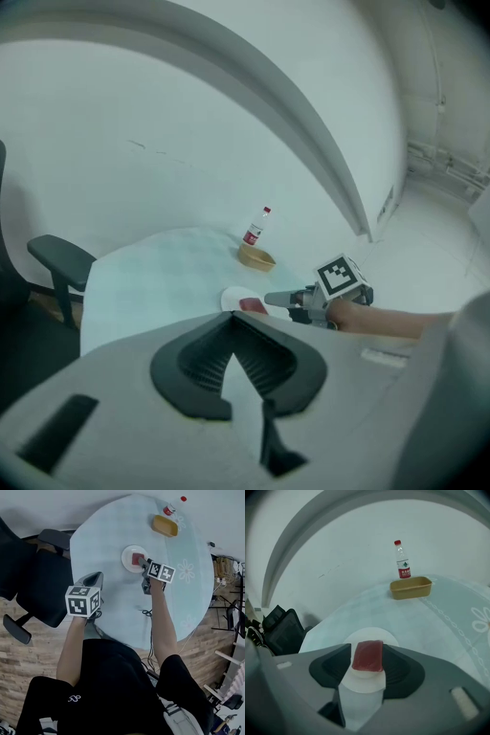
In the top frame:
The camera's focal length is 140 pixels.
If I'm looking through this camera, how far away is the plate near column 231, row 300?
~34.9 cm
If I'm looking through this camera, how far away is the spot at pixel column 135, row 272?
~25.3 cm
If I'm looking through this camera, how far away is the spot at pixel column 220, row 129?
~51.9 cm
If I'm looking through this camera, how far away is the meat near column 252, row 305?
~36.5 cm
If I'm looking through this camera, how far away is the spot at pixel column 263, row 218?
~67.8 cm
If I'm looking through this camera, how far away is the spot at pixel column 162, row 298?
~24.5 cm
